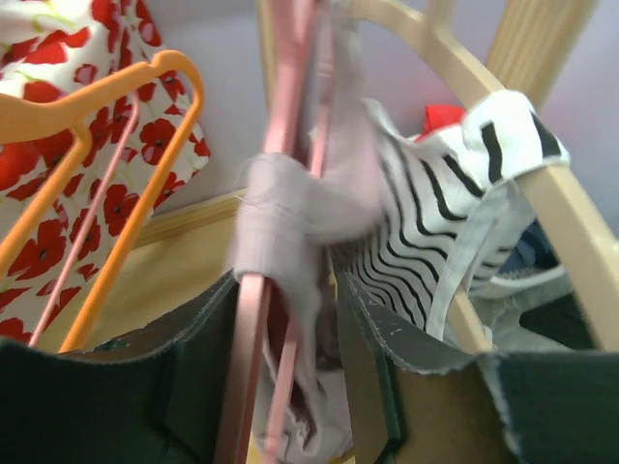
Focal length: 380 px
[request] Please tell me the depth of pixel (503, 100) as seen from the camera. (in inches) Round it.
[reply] I'd estimate 6 inches.
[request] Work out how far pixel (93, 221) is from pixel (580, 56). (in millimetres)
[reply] I'd say 750 millimetres.
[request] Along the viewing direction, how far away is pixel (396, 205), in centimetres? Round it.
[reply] About 20 centimetres from the camera.
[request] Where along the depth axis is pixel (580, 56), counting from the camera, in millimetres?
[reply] 596 millimetres, roughly.
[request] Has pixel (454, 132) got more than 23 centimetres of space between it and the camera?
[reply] No.
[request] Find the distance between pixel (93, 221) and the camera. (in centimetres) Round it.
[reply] That's 43 centimetres.
